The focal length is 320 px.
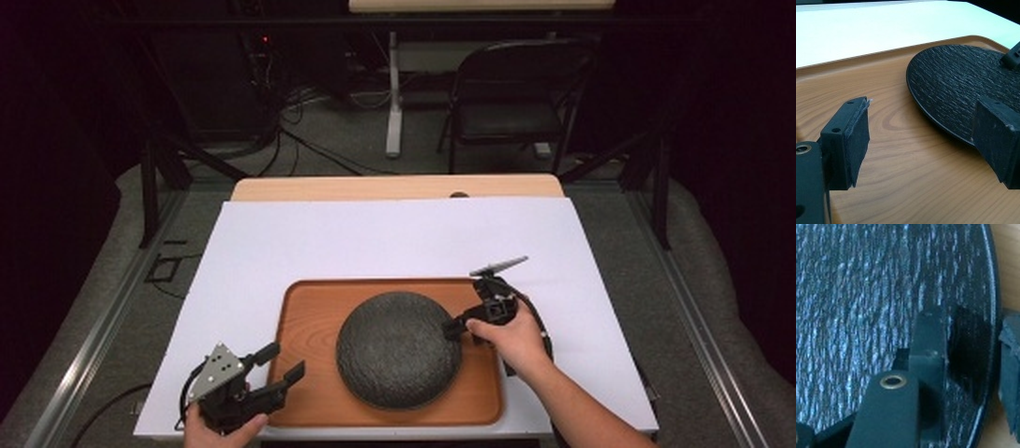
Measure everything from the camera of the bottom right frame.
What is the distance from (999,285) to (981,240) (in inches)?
0.61

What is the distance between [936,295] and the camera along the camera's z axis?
10.6 cm

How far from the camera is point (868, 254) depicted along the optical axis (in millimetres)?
141

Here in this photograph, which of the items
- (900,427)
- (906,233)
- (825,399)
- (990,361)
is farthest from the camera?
(825,399)

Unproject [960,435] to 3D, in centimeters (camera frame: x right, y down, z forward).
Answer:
(1.6, 2.9, 9.4)

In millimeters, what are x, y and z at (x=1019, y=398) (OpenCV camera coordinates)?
(26, 15, 72)

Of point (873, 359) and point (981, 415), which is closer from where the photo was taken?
point (981, 415)

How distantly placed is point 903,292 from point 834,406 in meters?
0.07

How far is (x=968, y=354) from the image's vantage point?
94mm

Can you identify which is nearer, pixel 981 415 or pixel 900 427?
pixel 900 427

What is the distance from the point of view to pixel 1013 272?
0.353ft

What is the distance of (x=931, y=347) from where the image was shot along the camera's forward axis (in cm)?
7.6

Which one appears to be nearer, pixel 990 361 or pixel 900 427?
pixel 900 427

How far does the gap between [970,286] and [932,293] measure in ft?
0.05

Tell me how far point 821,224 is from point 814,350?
0.220 feet

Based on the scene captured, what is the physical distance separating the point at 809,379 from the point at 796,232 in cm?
8.4

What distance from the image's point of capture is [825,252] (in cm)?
16.8

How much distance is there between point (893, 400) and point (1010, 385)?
0.03 meters

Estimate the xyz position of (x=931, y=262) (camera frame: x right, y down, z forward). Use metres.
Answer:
(0.008, -0.026, 0.110)

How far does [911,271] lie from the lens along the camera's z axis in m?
0.12

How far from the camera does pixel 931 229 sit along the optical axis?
0.11 meters

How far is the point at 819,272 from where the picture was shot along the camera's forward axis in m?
0.17

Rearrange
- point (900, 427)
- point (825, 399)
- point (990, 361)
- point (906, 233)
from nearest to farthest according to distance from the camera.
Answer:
1. point (900, 427)
2. point (990, 361)
3. point (906, 233)
4. point (825, 399)
